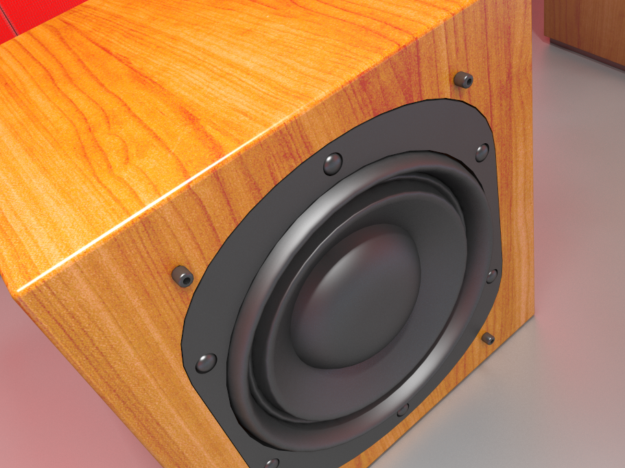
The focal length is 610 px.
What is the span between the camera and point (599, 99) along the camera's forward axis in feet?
2.78

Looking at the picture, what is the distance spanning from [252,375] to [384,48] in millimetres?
225

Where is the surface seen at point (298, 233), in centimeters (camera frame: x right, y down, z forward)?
(-1, 0, 36)

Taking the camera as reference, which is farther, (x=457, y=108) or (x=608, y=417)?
(x=608, y=417)

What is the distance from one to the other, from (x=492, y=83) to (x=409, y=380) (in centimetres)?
26

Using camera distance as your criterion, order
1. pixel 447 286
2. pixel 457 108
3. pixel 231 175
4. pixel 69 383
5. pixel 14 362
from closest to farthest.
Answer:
1. pixel 231 175
2. pixel 457 108
3. pixel 447 286
4. pixel 69 383
5. pixel 14 362

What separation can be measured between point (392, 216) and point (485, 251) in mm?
107

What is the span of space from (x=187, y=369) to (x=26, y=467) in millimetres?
402

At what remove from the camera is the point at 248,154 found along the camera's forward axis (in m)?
0.32

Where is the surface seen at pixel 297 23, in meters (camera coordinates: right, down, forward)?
(-0.01, -0.14, 0.40)

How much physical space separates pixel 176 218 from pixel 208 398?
13 centimetres

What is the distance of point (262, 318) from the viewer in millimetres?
387

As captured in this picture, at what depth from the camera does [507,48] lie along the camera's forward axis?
16.1 inches

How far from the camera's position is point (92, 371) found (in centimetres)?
32

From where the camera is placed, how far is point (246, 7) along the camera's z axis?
1.47ft

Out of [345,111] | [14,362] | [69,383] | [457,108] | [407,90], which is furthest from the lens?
[14,362]

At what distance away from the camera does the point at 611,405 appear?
0.54 meters

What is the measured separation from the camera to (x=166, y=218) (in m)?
0.30

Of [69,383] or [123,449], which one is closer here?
[123,449]

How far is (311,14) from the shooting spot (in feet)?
1.34

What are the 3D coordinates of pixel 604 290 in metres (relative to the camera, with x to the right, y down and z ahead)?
(0.30, 0.06, 0.62)

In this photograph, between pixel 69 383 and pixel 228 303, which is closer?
pixel 228 303

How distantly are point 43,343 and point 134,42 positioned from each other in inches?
18.7
